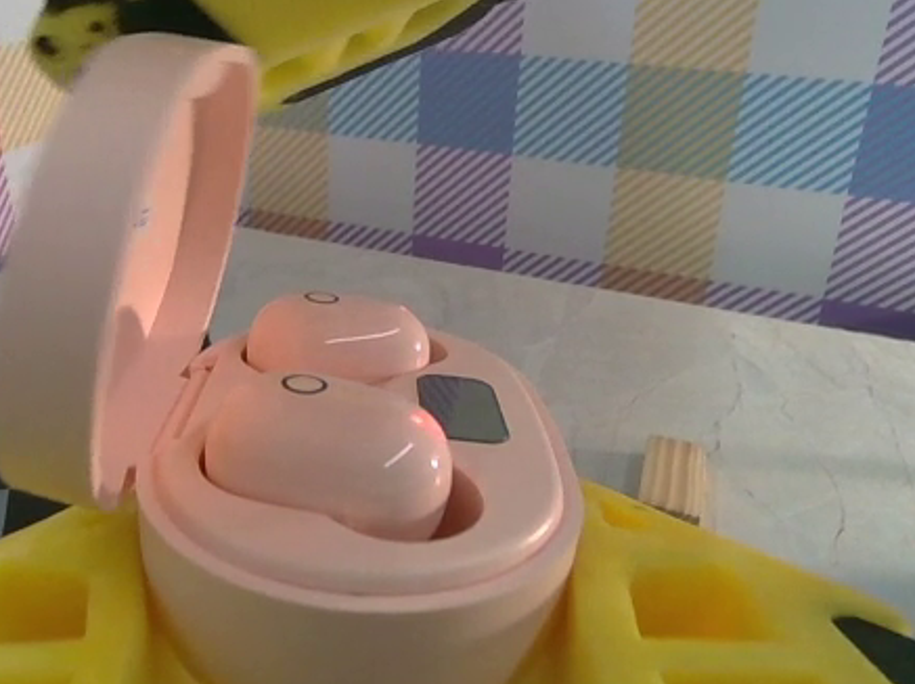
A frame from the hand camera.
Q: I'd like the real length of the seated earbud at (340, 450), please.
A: ~0.02 m
